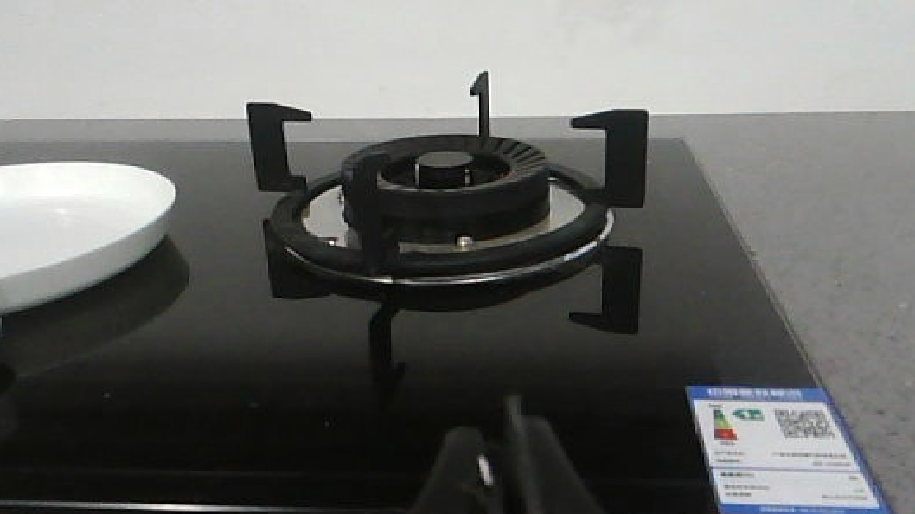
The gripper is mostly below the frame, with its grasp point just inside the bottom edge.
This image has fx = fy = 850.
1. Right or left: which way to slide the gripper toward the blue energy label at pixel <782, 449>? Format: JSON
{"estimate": "right"}
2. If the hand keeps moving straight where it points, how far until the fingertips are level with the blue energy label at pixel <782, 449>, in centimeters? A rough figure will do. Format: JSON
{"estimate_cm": 13}
